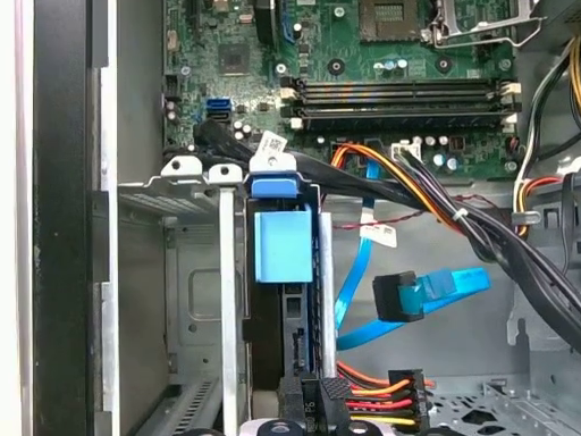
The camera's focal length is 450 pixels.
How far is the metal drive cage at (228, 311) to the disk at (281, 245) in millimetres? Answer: 32 millimetres
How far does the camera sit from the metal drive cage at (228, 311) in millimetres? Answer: 168 millimetres
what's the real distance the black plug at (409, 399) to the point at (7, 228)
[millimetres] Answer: 301 millimetres
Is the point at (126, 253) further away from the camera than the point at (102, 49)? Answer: yes
